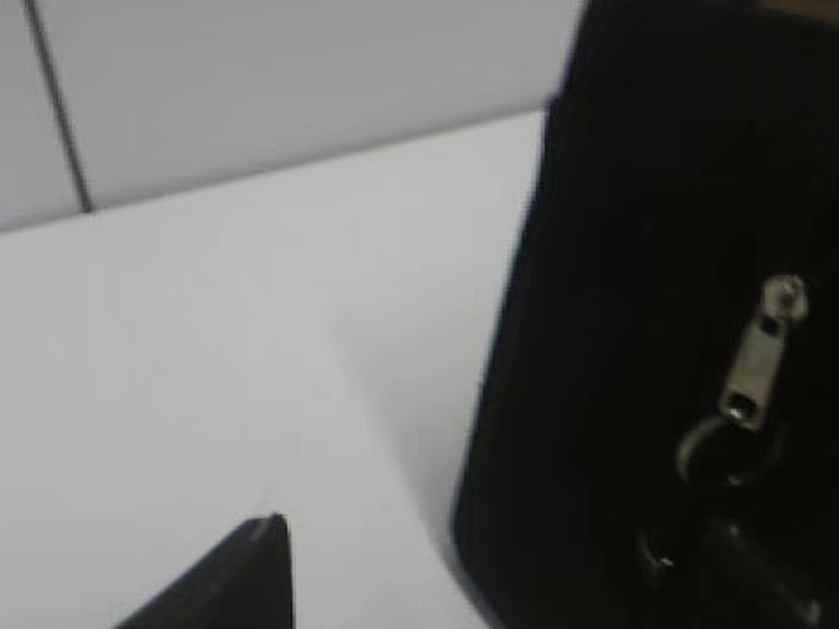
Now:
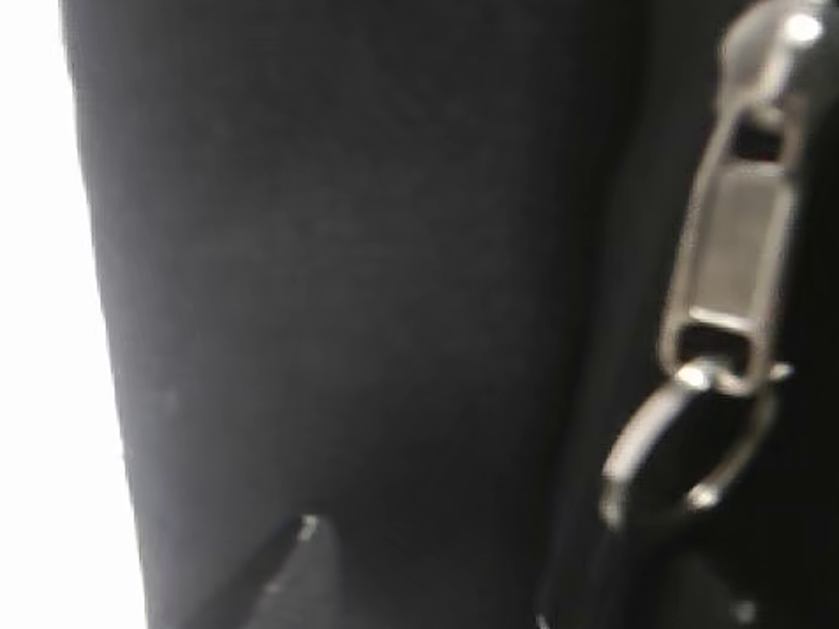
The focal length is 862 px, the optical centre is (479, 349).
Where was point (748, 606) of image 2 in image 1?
on the gripper
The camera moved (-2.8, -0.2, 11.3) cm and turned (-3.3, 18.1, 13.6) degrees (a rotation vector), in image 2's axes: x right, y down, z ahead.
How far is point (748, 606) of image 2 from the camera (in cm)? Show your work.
In image 1: it moves with the camera, so can't triangulate
Depth by eye ≈ 9.2 cm
